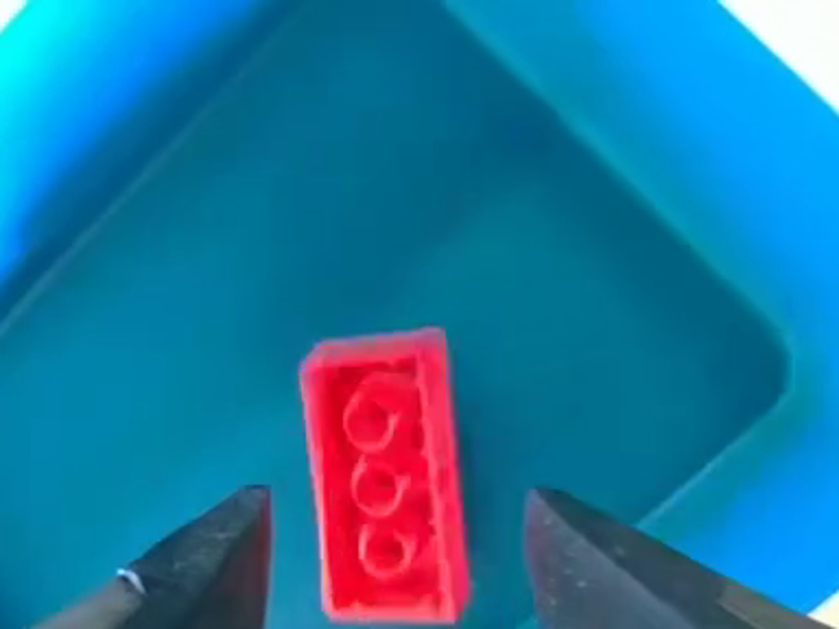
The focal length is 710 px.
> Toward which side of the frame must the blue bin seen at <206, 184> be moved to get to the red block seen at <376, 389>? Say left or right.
Right.
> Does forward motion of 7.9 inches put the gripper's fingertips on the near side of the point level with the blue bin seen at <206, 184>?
No.
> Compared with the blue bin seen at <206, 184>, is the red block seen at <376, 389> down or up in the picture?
Down.
